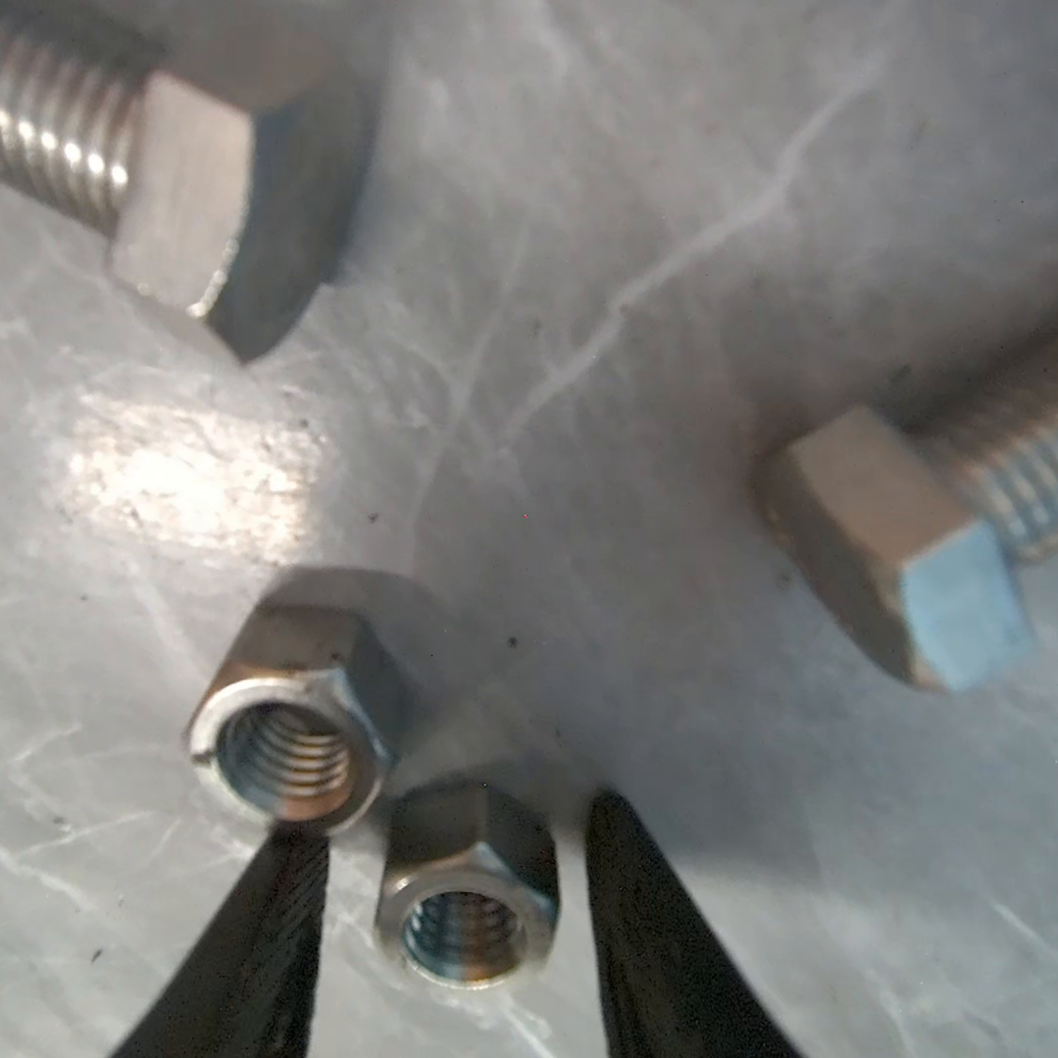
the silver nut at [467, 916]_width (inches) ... 0.9
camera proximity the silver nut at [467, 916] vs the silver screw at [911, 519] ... silver screw
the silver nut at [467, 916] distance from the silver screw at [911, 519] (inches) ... 3.1
